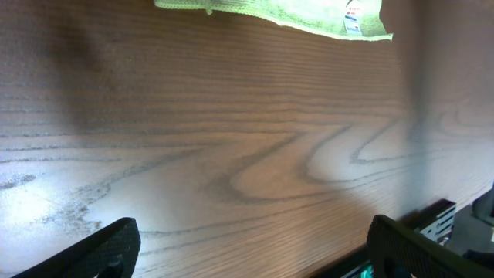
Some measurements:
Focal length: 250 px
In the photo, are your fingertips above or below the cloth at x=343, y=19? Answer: below
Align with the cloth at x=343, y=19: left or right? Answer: right
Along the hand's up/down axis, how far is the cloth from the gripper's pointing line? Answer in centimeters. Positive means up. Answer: +7.0
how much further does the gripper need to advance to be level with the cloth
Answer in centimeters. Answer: 21.3
